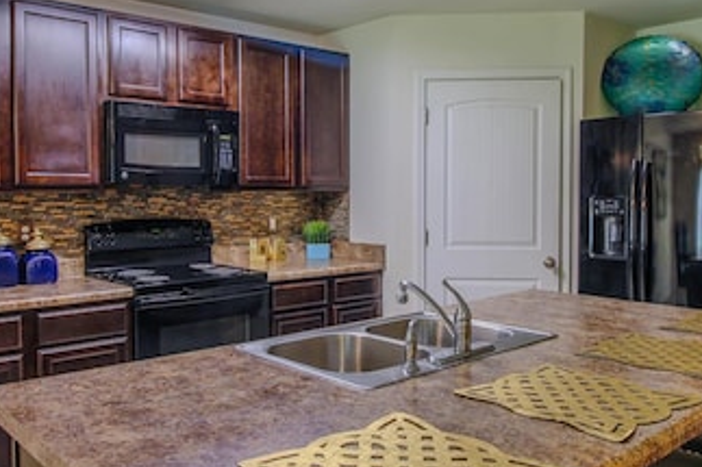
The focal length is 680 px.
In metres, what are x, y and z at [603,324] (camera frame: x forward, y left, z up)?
(2.20, -0.80, -0.29)

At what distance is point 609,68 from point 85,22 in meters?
2.86

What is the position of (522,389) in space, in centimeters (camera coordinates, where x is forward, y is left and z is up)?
(150, -37, -34)

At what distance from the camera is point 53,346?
9.16 feet

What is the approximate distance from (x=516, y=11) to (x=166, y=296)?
8.21 ft

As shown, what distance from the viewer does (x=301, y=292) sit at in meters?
3.68

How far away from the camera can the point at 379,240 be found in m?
4.13

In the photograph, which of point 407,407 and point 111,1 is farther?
point 111,1

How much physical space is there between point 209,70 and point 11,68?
99 cm

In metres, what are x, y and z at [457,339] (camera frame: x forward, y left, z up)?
(1.83, -0.28, -0.28)

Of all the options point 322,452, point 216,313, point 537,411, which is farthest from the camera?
point 216,313

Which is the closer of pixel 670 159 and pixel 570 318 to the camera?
pixel 570 318

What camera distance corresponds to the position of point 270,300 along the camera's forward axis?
351cm

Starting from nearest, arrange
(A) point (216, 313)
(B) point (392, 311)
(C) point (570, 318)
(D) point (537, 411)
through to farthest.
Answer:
(D) point (537, 411), (C) point (570, 318), (A) point (216, 313), (B) point (392, 311)

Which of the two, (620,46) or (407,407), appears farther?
(620,46)

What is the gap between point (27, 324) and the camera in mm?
2730

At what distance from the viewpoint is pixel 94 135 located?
10.4 feet

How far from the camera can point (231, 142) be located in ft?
11.9

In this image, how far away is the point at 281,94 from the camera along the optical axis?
3895 mm

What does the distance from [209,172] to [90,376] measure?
2.07m

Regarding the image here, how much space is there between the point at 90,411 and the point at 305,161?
2.80m

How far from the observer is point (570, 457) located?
3.73 ft

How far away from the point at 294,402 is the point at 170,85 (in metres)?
2.43
